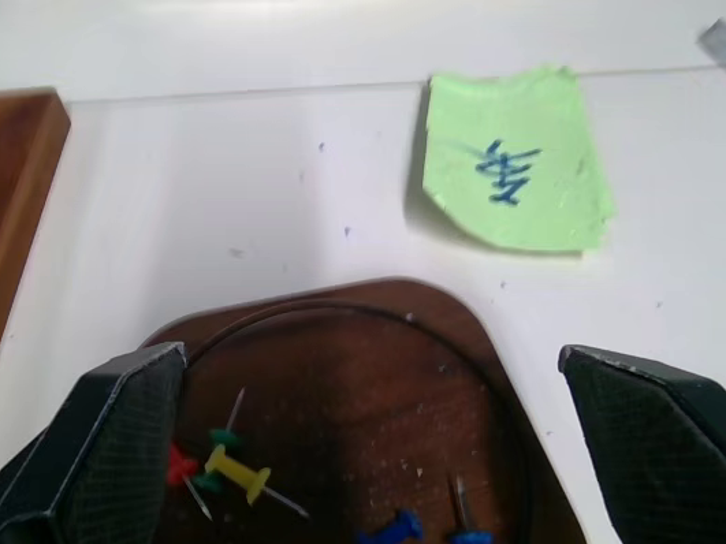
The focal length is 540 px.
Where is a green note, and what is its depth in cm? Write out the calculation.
Pixel: (514, 174)
Edges: (425, 159), (598, 159)
Apparent size = 598 - 425 = 173 px
True size: about 7.1 cm
Distance from the camera = focal length * true size / apparent size = 540 * 7.1 / 173 = 22.2 cm
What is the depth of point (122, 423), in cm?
7.2
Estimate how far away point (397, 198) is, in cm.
21.8
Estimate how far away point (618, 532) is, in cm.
8.4
